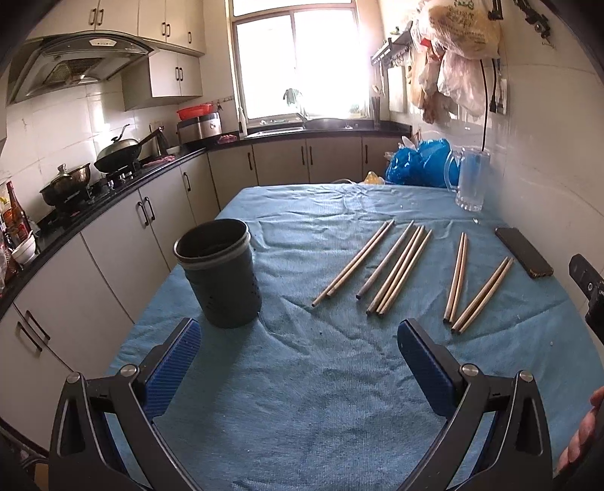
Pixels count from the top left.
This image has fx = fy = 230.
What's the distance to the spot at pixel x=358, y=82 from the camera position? I'd say 1.54 metres.
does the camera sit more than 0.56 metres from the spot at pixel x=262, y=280 Nope.
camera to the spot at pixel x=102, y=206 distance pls It's 0.66 metres away.
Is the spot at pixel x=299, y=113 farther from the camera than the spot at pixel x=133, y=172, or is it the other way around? The spot at pixel x=299, y=113.
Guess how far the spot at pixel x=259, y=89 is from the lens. Approximately 1.69 metres.
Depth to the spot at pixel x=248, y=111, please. Roughly 1.82 metres from the viewpoint.
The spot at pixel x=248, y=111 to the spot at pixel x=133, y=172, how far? About 1.27 metres apart.
